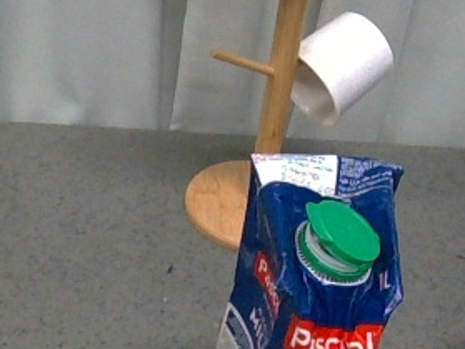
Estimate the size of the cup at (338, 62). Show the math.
Actual size ≈ 9.0 cm
Edges: (296, 102), (376, 27)
Size in pixels = √((376 - 296)² + (102 - 27)²) = 110 px
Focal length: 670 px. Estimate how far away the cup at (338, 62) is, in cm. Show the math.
Depth = focal length · actual size / size in pixels = 670 · 9.0 / 110 = 54.8 cm
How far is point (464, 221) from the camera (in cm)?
60.8
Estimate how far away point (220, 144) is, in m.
0.697
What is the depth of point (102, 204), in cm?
59.7
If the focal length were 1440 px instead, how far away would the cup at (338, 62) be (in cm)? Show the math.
Depth = focal length · actual size / size in pixels = 1440 · 9.0 / 110 = 117.8 cm
